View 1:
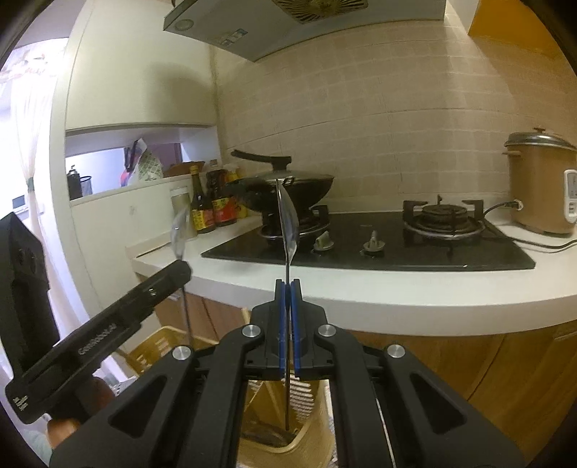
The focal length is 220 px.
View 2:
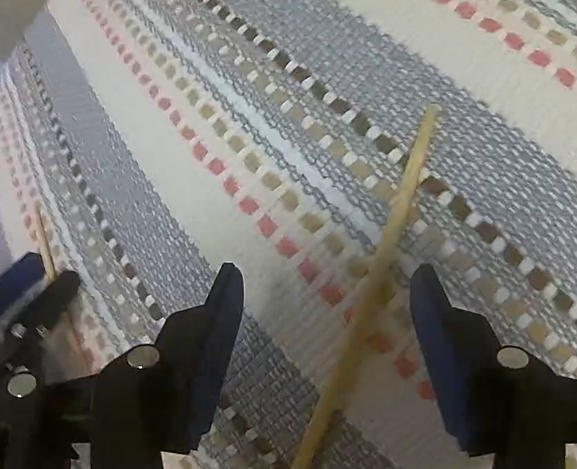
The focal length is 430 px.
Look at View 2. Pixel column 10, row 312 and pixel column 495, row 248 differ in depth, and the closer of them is pixel column 495, row 248.
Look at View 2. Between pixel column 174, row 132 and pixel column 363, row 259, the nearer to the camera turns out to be pixel column 363, row 259.
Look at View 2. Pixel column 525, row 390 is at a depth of 6.8 centimetres.
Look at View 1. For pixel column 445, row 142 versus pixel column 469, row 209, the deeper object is pixel column 445, row 142.
